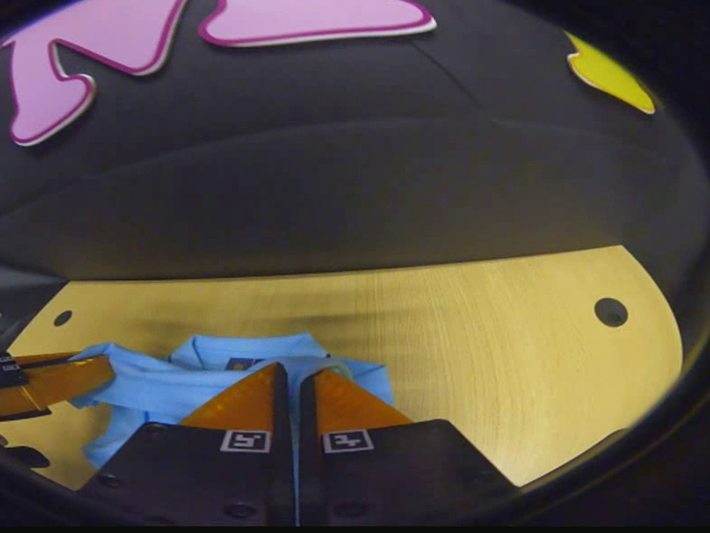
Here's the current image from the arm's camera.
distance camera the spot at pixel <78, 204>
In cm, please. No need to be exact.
20 centimeters from the camera.
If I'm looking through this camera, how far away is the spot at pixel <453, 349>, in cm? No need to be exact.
The depth is 27 centimeters.
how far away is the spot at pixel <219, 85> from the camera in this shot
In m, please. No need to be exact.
0.14 meters from the camera.
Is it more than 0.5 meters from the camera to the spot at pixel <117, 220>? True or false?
False.
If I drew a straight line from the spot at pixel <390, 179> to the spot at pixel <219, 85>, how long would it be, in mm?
It comes to 172 millimeters.
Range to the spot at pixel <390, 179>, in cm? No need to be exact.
24 centimeters from the camera.
